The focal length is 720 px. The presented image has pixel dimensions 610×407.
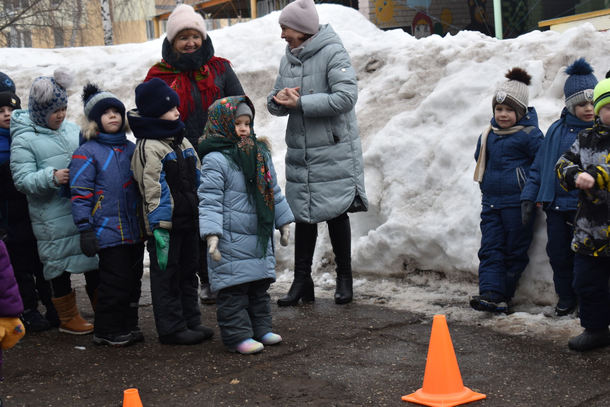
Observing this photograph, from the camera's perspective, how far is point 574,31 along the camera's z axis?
7.48 metres

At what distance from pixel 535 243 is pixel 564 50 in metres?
2.66

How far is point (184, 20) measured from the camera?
19.0 feet

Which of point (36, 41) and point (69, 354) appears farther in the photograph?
point (36, 41)

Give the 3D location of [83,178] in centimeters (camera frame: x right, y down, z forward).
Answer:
(-157, -17, 511)

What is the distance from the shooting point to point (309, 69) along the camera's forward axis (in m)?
5.89

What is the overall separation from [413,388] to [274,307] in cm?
219

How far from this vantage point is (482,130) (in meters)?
6.77

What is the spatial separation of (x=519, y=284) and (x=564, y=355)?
1.24 meters

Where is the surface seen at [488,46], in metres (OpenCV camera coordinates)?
(2.11, -1.80, 8.30)

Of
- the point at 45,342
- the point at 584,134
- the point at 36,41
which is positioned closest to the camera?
the point at 584,134

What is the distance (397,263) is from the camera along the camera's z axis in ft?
21.7

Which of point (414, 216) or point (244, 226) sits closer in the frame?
point (244, 226)

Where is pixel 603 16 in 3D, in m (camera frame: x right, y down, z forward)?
(5.08, -3.18, 12.31)

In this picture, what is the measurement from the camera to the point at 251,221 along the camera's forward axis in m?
4.99

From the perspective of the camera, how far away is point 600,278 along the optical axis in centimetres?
457

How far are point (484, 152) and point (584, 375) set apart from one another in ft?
6.92

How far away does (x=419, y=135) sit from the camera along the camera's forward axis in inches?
291

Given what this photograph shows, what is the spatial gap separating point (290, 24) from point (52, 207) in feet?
7.71

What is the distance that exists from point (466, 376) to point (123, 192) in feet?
8.81

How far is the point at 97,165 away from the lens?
5177mm

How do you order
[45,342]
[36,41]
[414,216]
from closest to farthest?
[45,342], [414,216], [36,41]
